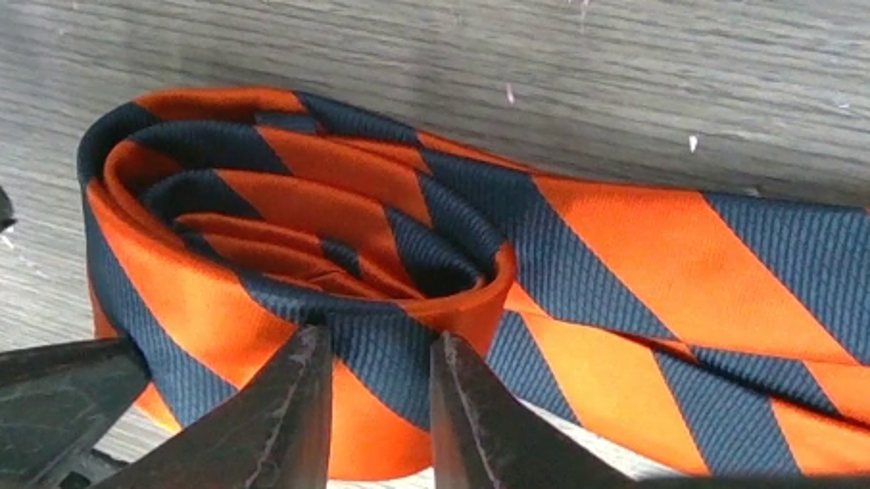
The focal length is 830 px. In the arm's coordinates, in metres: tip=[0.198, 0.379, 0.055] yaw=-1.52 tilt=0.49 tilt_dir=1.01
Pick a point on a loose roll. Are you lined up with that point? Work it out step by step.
Loose roll: pixel (302, 238)
Going straight down, the gripper lands at: (378, 348)
Error right in the picture ≈ -0.021 m
Error up in the picture ≈ 0.011 m
Picture right, in the arm's axes = (cos(yaw), sin(yaw)) = (cos(-1.52), sin(-1.52)) = (0.051, -0.999)
Picture up, in the arm's axes = (-sin(yaw), cos(yaw)) = (0.999, 0.051)
Move = error right · picture right + error up · picture up = -0.021 · (0.051, -0.999) + 0.011 · (0.999, 0.051) = (0.010, 0.022) m
Goal = tip + move = (0.198, 0.379) + (0.010, 0.022) = (0.208, 0.401) m
Distance to move = √(0.010² + 0.022²) = 0.024 m
Lined up (within 0.02 m)? 0.024 ≥ 0.02, so no
